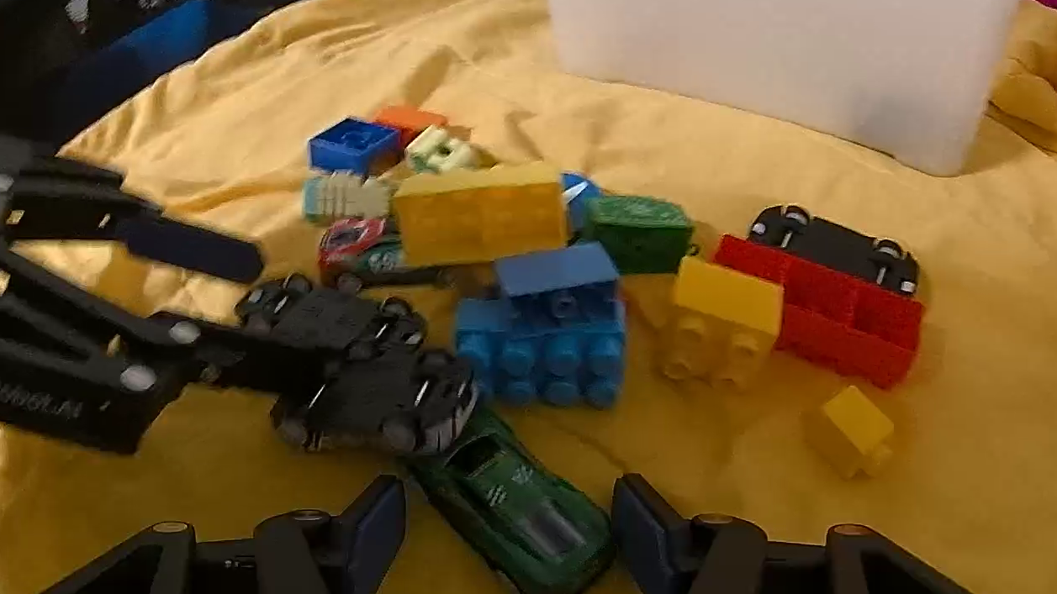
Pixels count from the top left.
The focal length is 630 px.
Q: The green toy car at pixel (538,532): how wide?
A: 27 millimetres
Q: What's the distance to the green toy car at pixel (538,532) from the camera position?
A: 144 millimetres
